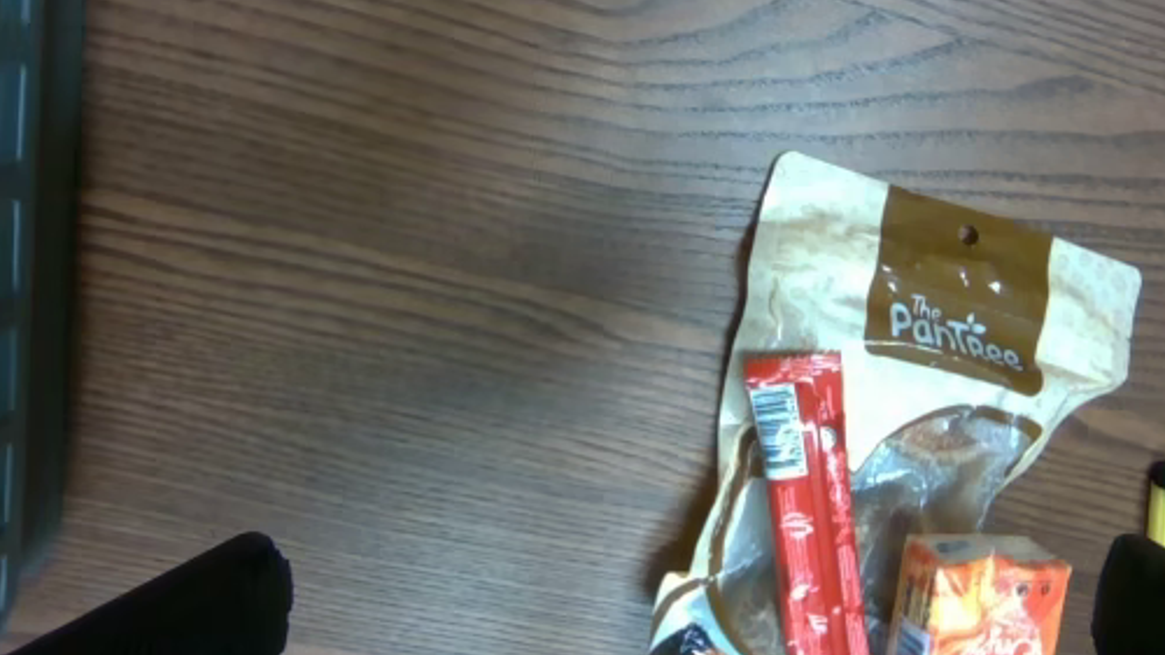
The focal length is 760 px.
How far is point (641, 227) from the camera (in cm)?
27.1
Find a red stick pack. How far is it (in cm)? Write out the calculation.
Position in the image: (795, 385)
Edges: (775, 543), (854, 536)
Apparent size = √((854 − 775)² + (543 − 536)²) = 79 px
True size ≈ 2.8 cm
Distance = focal length × true size ÷ apparent size = 760 × 2.8 ÷ 79 = 26.9 cm
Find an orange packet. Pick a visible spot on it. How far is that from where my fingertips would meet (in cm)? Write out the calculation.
Where the fingertips would meet: at (673, 578), depth ≈ 9.5 cm
Orange packet: at (982, 597), depth ≈ 24.9 cm
Ahead = object depth − fingertip depth = 24.9 − 9.5 = 15.4 cm
Right of the fingertips ≈ 10.1 cm
Down from the fingertips ≈ 6.1 cm
Distance = √(ahead² + right² + down²) = √(15.4² + 10.1² + 6.1²) = 19.4 cm
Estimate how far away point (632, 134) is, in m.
0.263
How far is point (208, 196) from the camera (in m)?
0.252
